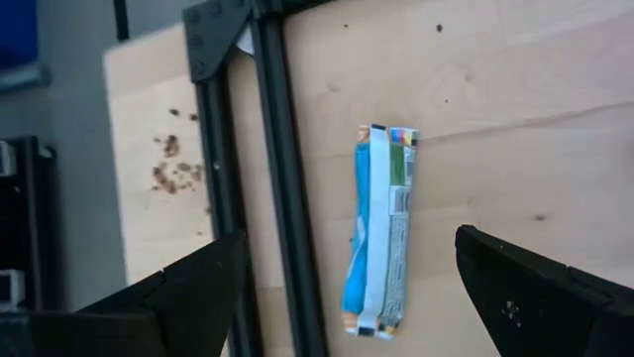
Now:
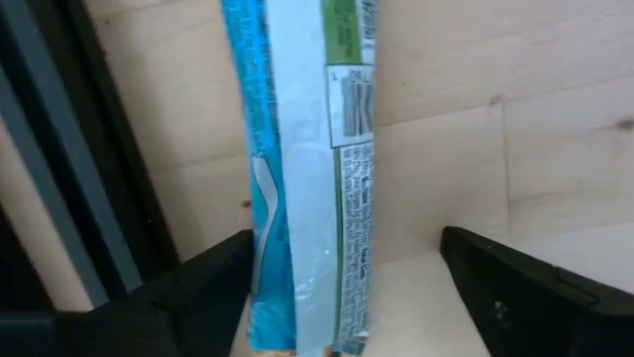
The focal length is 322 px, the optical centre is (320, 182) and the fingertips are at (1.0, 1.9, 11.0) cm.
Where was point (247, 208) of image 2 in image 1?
[350, 242]
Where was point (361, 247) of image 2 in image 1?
[399, 262]
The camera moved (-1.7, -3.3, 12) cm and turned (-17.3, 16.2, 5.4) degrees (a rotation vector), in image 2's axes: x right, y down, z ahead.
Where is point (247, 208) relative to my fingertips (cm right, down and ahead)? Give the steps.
In image 1: (350, 242)
Lens distortion: small
Without the rotation = (350, 242) rotated by (17.3, -16.2, -5.4) degrees = (259, 145)
Parallax in y = 145 − 208 = -63 px
Pixels from centre = 145 − 182 = -37 px
Depth = (focal length × move down − pixels from centre × move ahead) ÷ parallax = (322 × (-3.3) − (-37) × 12) ÷ (-63) = (-1062.6 − (-444)) ÷ (-63) = -618.6 ÷ (-63) = 9.8 cm
Right of the camera = (x − centre x) × depth ÷ focal length = (247 − 320) × 9.8 ÷ 322 = -2.2 cm
Down from the camera = (y − centre y) × depth ÷ focal length = (208 − 182) × 9.8 ÷ 322 = 0.8 cm
Offset = (right, down, depth) − fingertips = (-2.2, 0.8, 9.8) − (1.0, 1.9, 11.0) = (-3.2, -1.1, -1.2) cm
Between the fingers? maybe
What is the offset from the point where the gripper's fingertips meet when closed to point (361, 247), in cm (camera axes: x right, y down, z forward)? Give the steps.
In image 1: (399, 262)
Lens distortion: small
Without the rotation = (399, 262) rotated by (17.3, -16.2, -5.4) degrees = (307, 159)
Parallax in y = 159 − 247 = -88 px
Pixels from centre = 159 − 182 = -23 px
Depth = (focal length × move down − pixels from centre × move ahead) ÷ parallax = (322 × (-3.3) − (-23) × 12) ÷ (-88) = (-1062.6 − (-276)) ÷ (-88) = -786.6 ÷ (-88) = 8.9 cm
Right of the camera = (x − centre x) × depth ÷ focal length = (361 − 320) × 8.9 ÷ 322 = 1.1 cm
Down from the camera = (y − centre y) × depth ÷ focal length = (247 − 182) × 8.9 ÷ 322 = 1.8 cm
Offset = (right, down, depth) − fingertips = (1.1, 1.8, 8.9) − (1.0, 1.9, 11.0) = (0.1, -0.1, -2.1) cm
Between the fingers? yes
